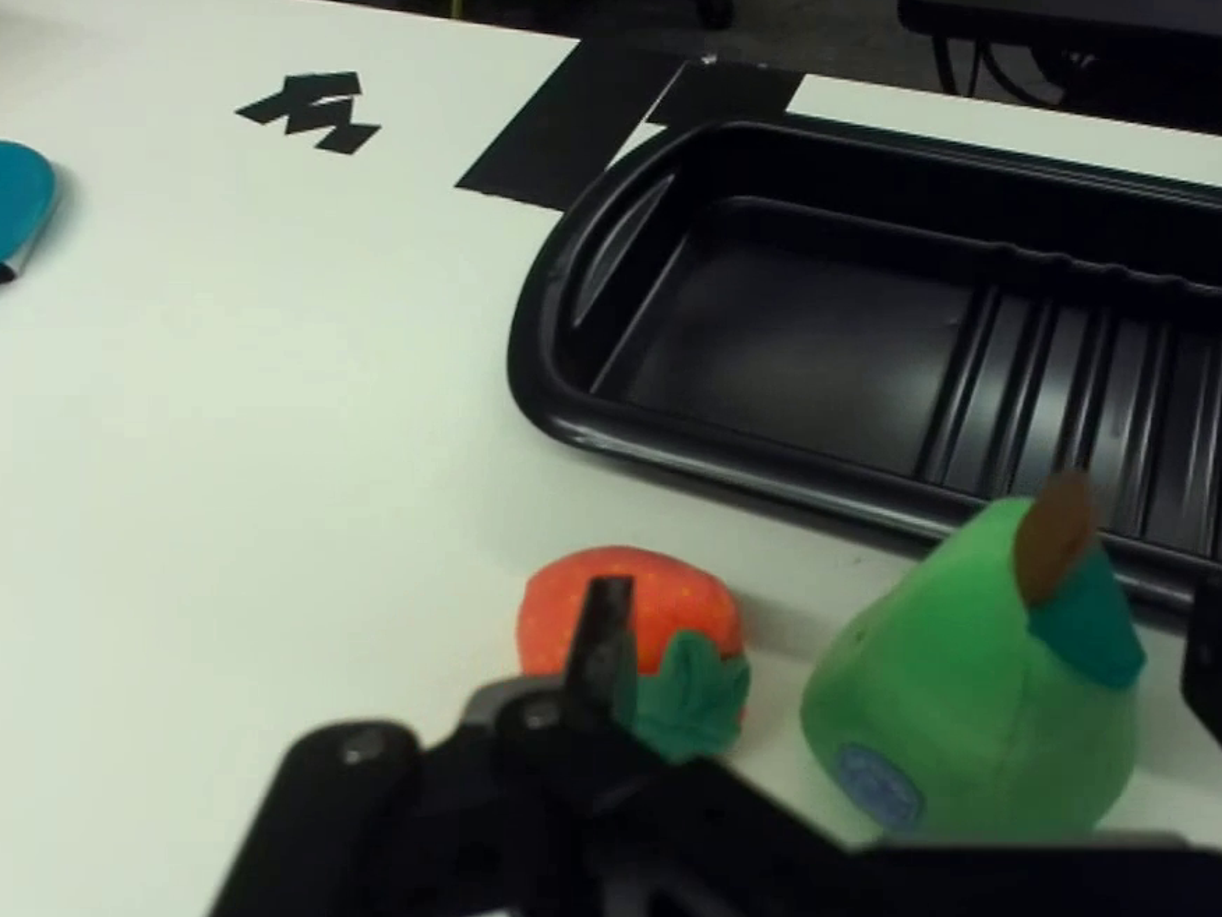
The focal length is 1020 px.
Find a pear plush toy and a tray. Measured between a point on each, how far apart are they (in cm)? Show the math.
Pear plush toy: at (967, 694), depth ≈ 17.1 cm
Tray: at (855, 321), depth ≈ 31.6 cm
Difference in the image plane ≈ 8.4 cm
Depth difference = 31.6 - 17.1 = 14.5 cm
Total distance = √(difference in the image plane² + depth difference²) = √(8.4² + 14.5²) = 16.8 cm
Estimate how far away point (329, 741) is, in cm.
10.7
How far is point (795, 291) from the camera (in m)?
0.327
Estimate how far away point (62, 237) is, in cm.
36.8
